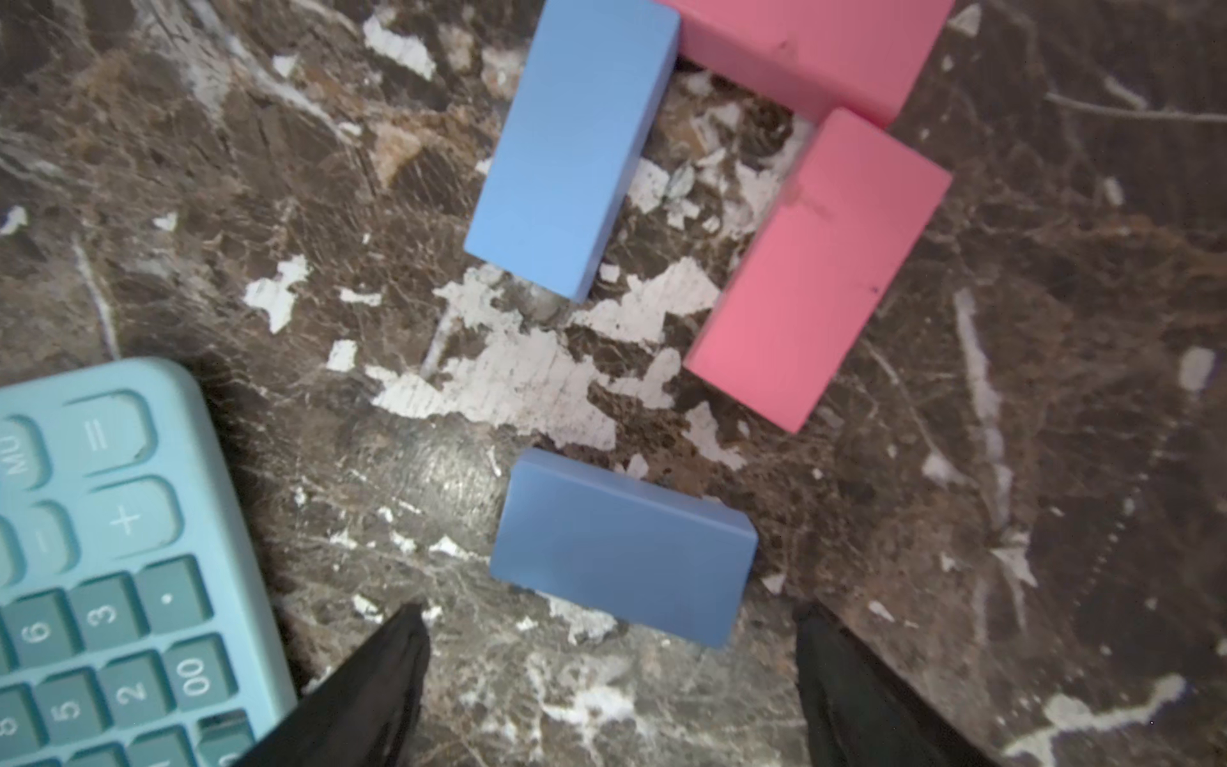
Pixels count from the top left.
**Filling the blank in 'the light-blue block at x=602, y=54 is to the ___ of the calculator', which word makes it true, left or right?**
Right.

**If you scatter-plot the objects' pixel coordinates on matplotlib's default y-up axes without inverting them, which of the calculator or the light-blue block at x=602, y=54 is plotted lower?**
The light-blue block.

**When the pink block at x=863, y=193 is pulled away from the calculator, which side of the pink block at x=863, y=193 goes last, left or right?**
Left.

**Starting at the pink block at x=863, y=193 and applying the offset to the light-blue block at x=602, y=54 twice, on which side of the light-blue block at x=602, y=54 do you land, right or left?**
Left.

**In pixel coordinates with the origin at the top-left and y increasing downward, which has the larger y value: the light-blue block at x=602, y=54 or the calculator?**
The calculator.

